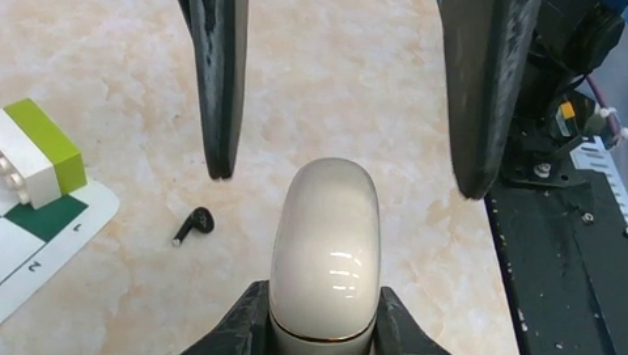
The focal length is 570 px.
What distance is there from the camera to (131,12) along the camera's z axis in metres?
0.534

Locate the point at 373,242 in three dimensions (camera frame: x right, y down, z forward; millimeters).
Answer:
(12, 14, 118)

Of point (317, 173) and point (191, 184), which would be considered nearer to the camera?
point (317, 173)

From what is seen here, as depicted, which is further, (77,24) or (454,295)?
(77,24)

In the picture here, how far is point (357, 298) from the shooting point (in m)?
0.107

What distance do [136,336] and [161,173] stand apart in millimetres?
128

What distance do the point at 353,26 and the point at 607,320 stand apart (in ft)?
1.180

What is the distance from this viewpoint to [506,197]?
45.5 centimetres

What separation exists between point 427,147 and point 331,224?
0.380 m

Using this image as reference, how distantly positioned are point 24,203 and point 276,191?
170mm

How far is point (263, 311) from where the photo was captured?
0.121m

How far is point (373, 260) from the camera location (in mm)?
115

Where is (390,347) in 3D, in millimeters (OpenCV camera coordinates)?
(14, 30, 99)

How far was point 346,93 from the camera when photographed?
51.0 centimetres

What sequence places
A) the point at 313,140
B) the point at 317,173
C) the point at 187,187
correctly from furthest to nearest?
the point at 313,140 > the point at 187,187 > the point at 317,173

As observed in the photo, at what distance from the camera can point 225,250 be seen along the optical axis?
37.6 cm

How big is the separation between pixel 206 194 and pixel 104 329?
0.120 m

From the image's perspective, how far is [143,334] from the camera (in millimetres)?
326

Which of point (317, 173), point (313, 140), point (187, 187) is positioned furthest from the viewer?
point (313, 140)

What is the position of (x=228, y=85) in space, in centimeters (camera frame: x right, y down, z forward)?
(-1.7, -1.7, 11.1)

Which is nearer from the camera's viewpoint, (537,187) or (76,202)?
(76,202)

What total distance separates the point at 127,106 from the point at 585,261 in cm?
37.2

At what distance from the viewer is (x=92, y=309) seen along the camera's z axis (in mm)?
331
